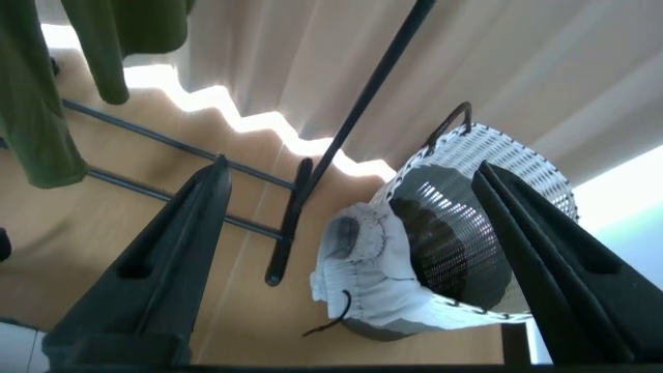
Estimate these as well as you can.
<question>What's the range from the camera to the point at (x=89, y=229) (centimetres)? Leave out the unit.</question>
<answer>68.8</answer>
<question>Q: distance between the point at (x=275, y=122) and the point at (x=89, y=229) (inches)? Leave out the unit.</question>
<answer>20.6</answer>
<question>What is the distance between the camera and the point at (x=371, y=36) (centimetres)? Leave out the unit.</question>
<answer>79.1</answer>
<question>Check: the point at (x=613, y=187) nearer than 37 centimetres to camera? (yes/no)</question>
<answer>No.</answer>
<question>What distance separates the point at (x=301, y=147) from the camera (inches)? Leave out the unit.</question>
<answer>38.4</answer>
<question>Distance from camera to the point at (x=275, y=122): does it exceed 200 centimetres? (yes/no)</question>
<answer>No.</answer>
